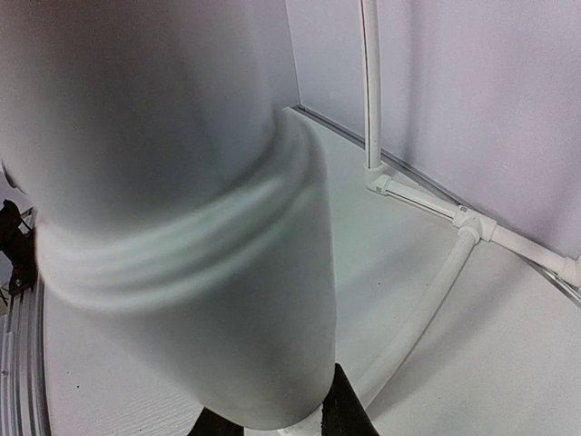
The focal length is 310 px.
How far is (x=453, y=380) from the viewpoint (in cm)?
27.9

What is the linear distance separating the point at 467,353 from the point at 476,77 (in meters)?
0.38

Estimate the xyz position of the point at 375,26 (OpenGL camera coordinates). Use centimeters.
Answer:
(11.7, 24.6, -33.9)

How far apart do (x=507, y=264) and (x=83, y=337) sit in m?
0.64

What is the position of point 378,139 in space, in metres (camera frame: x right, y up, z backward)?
(0.147, 0.124, -0.463)

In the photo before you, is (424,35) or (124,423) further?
(424,35)

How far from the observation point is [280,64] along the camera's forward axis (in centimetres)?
79.1

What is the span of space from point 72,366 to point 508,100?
728 millimetres

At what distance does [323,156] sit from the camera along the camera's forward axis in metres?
0.62

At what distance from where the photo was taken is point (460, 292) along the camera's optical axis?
35.6 centimetres

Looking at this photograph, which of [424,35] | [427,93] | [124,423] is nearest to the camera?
[124,423]

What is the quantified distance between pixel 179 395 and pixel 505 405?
37.3 cm

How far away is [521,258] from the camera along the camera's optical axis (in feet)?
1.21

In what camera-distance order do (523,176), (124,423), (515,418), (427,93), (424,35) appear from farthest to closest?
(427,93) > (424,35) > (523,176) > (124,423) > (515,418)

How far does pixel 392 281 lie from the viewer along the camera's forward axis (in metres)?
0.39

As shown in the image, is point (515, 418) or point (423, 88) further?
point (423, 88)

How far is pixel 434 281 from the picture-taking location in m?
0.37

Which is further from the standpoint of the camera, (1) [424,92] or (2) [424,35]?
(1) [424,92]

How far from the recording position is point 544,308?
0.31 m

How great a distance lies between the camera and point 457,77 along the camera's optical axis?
394 mm

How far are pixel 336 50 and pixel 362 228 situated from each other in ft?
1.38

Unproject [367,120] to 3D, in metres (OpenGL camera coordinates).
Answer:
(0.123, 0.146, -0.439)

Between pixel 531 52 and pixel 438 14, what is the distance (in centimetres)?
15.7
